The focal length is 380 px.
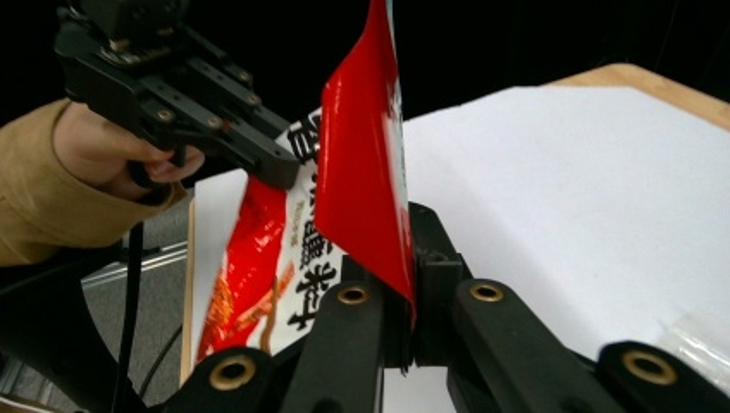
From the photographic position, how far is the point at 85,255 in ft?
1.08

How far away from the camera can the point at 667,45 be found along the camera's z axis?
117.1 centimetres

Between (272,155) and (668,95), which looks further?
(668,95)

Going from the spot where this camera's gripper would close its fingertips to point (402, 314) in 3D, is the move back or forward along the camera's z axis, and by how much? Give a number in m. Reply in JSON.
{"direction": "back", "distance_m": 0.035}

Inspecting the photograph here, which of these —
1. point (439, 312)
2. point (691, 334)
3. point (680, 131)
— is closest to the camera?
point (439, 312)

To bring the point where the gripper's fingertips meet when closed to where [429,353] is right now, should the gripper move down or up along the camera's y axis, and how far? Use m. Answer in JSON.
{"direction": "down", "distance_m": 0.025}

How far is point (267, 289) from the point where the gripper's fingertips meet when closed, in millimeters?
99

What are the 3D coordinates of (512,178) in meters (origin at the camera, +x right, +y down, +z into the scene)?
(0.138, -0.026, 0.348)

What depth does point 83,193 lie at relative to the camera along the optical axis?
23.5 cm

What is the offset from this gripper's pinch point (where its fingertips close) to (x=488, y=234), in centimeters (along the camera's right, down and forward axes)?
(9.2, 1.6, 19.1)

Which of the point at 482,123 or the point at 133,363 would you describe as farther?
the point at 133,363

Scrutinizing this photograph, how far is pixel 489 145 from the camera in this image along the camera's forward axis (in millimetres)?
388

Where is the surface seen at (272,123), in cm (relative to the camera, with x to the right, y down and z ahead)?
(-5.0, -4.6, 20.4)

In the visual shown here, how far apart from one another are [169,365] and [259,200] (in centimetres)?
103.5

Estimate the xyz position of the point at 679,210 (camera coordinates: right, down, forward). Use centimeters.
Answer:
(24.9, 0.3, 29.3)

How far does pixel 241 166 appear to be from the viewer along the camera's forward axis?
0.644 ft

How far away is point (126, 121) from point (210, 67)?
5.6cm

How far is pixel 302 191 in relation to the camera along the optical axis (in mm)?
199

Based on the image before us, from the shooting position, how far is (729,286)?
0.799 feet

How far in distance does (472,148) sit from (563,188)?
9.8 centimetres

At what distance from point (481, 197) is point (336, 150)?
28.0 centimetres

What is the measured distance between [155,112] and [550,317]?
0.26 metres

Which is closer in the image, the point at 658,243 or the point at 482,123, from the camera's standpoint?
the point at 658,243

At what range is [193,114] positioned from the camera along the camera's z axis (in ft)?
0.61

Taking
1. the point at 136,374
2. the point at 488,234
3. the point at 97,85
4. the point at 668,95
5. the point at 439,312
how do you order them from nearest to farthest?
1. the point at 439,312
2. the point at 97,85
3. the point at 488,234
4. the point at 668,95
5. the point at 136,374

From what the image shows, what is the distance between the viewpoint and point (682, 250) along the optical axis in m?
0.27

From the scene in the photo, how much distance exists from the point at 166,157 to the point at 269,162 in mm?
65
